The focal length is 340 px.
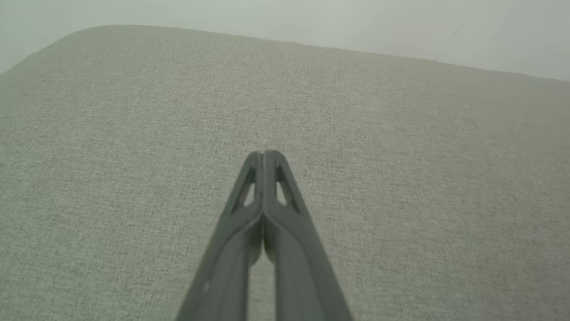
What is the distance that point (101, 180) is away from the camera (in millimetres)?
224

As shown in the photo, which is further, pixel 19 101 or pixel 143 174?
pixel 19 101

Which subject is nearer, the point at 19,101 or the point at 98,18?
the point at 19,101

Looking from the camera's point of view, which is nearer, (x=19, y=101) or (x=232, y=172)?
(x=232, y=172)

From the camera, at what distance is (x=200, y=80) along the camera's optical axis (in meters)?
0.338

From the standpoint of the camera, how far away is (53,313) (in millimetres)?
161

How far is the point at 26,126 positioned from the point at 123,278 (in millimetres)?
176

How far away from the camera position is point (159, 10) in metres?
0.619

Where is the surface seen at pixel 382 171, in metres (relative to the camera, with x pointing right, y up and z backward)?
(0.072, -0.008, -0.262)

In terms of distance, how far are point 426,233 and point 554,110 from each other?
27.5cm

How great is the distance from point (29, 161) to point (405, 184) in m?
0.275

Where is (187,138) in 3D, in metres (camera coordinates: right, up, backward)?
(-0.078, 0.017, -0.263)

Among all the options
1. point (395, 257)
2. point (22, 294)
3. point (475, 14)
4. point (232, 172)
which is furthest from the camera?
point (475, 14)

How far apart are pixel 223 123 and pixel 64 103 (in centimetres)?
14.9

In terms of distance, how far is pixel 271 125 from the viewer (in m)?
0.286

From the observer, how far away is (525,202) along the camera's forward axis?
258 millimetres

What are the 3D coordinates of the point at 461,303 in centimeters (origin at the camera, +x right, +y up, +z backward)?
(9.8, -8.1, -19.8)

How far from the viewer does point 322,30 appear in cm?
63.2

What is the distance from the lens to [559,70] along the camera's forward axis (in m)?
0.654

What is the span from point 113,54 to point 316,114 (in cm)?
25.2

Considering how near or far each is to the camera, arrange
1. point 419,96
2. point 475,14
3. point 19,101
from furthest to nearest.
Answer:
point 475,14, point 419,96, point 19,101

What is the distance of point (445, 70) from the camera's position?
0.437 meters

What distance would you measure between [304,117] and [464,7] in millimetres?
472
